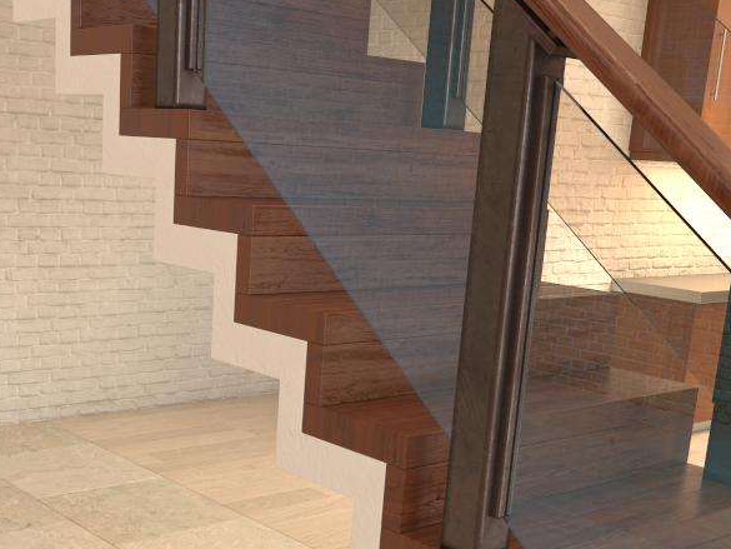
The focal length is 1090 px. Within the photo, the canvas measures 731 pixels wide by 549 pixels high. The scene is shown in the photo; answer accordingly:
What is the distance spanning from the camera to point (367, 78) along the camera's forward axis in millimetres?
2123

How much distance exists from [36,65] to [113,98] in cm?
347

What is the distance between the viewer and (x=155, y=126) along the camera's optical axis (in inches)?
101

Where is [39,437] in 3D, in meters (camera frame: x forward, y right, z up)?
(5.79, -1.78, -0.88)

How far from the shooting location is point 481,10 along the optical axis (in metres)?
1.92

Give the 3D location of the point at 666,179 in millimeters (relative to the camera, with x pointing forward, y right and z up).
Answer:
(2686, 705, 214)

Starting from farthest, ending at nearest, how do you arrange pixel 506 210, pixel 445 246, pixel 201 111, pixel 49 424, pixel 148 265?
1. pixel 148 265
2. pixel 49 424
3. pixel 201 111
4. pixel 445 246
5. pixel 506 210

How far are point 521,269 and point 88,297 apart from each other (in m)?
4.81

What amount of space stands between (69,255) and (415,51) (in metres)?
4.50

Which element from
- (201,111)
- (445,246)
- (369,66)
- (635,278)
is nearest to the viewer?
(635,278)

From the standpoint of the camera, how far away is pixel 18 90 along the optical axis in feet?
19.2

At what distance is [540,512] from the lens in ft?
6.02

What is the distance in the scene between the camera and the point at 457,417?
1917 mm

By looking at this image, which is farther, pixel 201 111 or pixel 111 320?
pixel 111 320

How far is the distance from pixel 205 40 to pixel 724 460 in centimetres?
148

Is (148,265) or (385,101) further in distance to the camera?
(148,265)

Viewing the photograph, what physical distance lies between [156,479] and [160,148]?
298cm

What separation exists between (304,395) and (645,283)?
0.78 metres

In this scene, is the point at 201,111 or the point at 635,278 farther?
the point at 201,111

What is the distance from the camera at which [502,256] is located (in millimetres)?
1842

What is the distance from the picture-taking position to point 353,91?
2.15 metres

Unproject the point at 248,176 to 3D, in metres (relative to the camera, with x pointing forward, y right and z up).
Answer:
(2.61, -0.28, 0.23)

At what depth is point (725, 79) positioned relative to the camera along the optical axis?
2.58 metres
